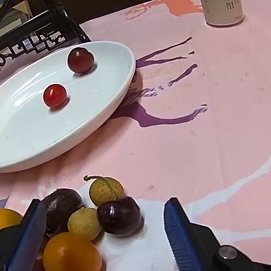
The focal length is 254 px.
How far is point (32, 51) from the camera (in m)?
0.521
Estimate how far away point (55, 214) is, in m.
0.173
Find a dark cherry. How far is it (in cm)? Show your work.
Pixel: (119, 215)
Endpoints: (100, 226), (140, 211)
Size in pixels = sqrt((140 - 100)^2 + (226 - 211)^2) = 43 px
Actual size ≈ 2.8 cm
Depth = focal length * actual size / size in pixels = 254 * 2.8 / 43 = 16.5 cm
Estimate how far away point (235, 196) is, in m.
0.152
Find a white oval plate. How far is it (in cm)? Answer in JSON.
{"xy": [11, 139], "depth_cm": 31.3}
